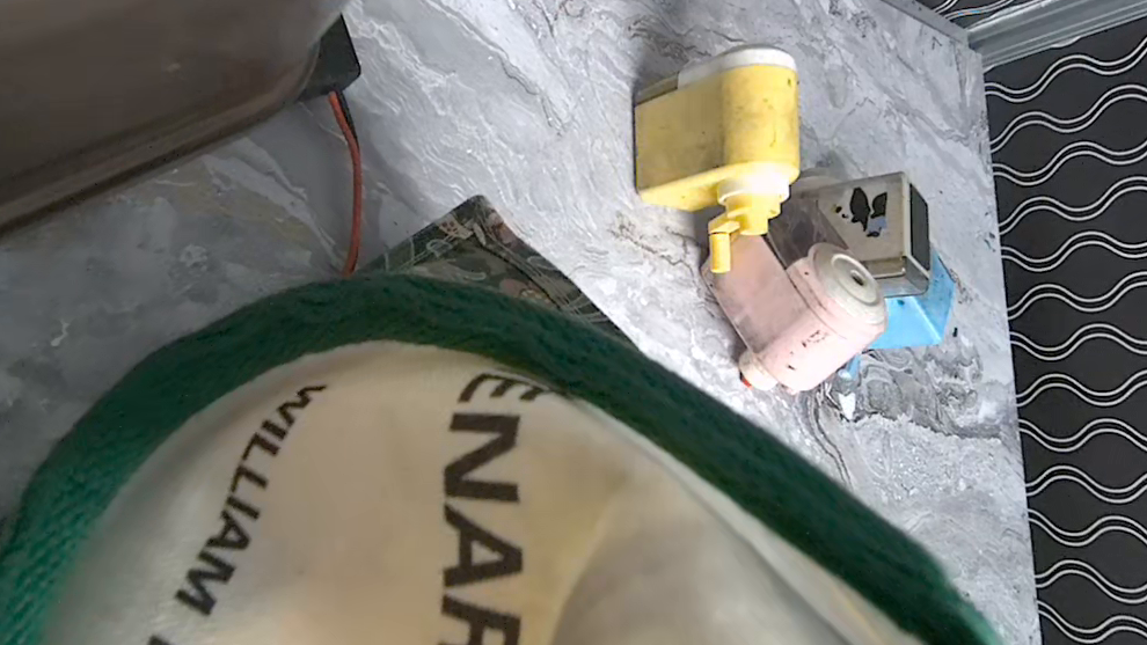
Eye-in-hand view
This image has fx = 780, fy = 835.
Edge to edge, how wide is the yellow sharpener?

Approx. 8.7 cm

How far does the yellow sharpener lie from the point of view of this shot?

Approx. 39.9 cm

